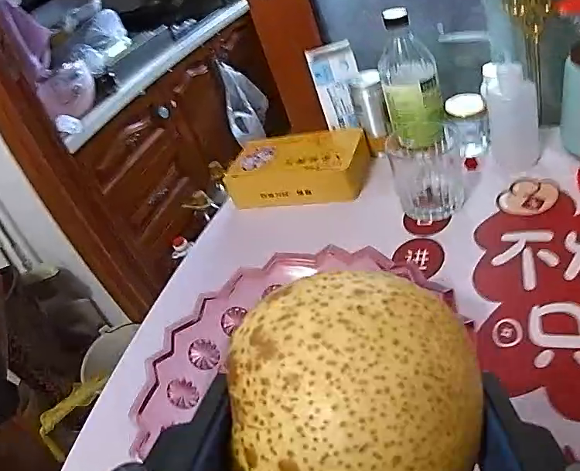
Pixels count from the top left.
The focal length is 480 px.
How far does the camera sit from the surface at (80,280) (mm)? 1387 mm
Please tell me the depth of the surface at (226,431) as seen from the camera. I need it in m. 0.099 m
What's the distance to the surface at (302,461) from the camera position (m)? 0.083 m
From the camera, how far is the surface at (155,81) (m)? 1.534 m
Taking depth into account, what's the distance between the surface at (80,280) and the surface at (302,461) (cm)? 146.8 cm
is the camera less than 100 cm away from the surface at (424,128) yes
